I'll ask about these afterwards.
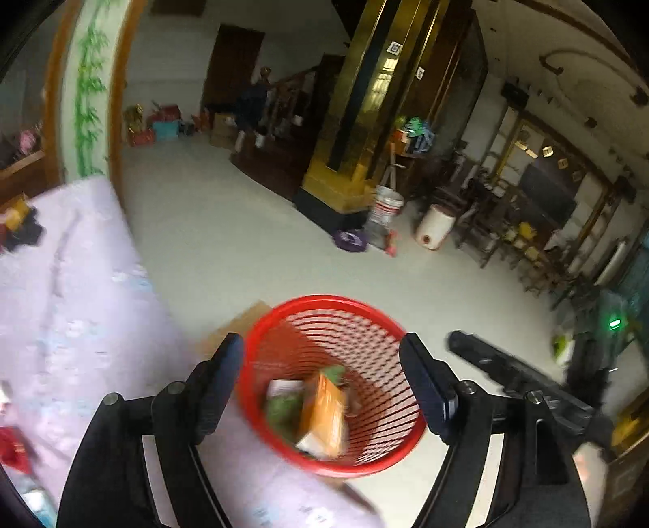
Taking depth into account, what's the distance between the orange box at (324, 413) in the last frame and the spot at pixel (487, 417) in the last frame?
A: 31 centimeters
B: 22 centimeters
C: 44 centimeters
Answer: B
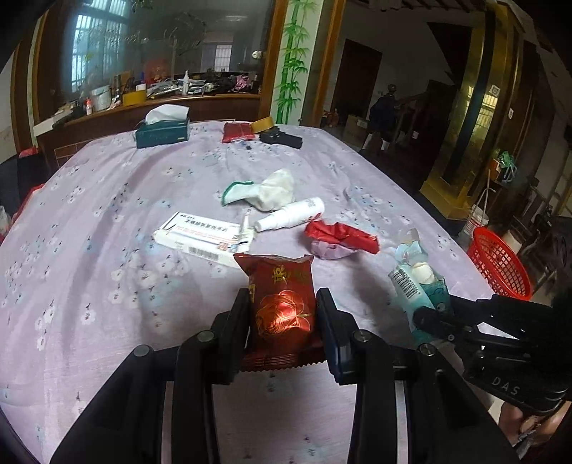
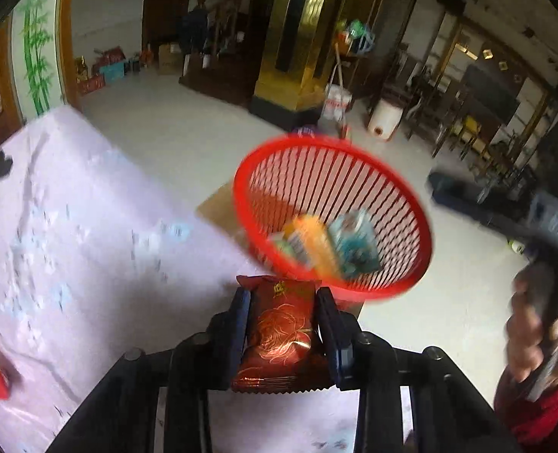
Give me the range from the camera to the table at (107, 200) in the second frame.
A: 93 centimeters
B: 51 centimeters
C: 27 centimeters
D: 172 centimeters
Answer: C
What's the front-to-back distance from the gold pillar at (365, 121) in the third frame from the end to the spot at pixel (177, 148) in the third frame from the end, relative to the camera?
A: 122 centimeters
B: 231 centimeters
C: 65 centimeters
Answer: A
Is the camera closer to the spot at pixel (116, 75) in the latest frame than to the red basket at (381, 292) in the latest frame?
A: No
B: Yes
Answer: A
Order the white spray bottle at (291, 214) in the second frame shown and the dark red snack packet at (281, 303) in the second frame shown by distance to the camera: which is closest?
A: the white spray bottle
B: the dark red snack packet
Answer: B
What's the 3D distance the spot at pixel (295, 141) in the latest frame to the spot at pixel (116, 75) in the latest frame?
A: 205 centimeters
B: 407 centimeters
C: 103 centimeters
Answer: B
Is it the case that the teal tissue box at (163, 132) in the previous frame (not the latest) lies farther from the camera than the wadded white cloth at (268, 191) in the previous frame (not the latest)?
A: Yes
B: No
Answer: A
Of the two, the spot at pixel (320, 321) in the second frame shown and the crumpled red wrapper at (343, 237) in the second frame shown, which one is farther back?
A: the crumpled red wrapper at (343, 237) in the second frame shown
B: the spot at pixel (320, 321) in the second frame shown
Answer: A
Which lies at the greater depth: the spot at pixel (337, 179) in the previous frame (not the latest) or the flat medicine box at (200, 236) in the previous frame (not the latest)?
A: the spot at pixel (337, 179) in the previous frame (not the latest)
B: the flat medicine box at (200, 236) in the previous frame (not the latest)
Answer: A
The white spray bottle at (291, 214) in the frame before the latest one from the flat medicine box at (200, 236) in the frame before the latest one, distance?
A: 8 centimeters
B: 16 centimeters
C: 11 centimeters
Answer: C
